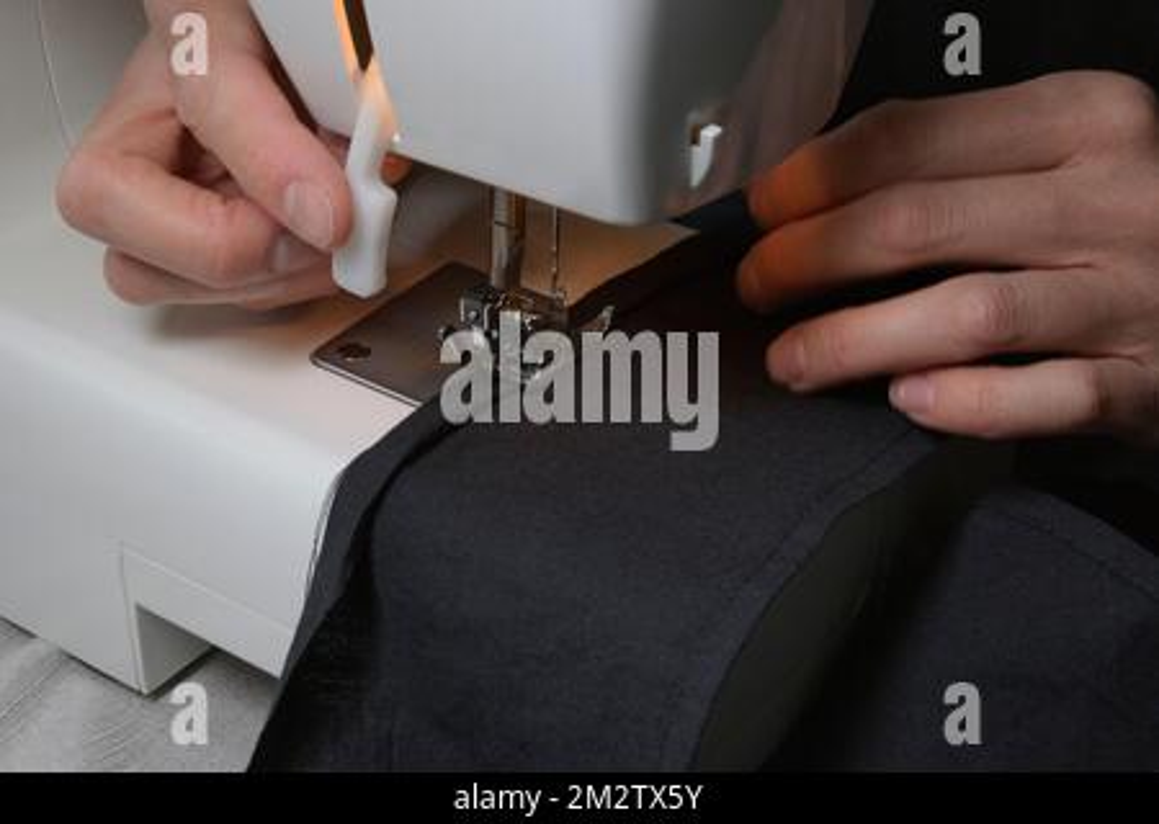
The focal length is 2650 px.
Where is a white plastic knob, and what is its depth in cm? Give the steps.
Position in the image: (369, 194)
Endpoints: (364, 297), (377, 60)
Size in the image = √((377 - 364)² + (297 - 60)²) = 237 px
Real size ≈ 5.5 cm
Distance from the camera = focal length × real size / size in the image = 2650 × 5.5 / 237 = 61.5 cm
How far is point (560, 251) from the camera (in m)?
0.712
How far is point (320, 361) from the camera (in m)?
0.677
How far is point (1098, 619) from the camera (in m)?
0.611
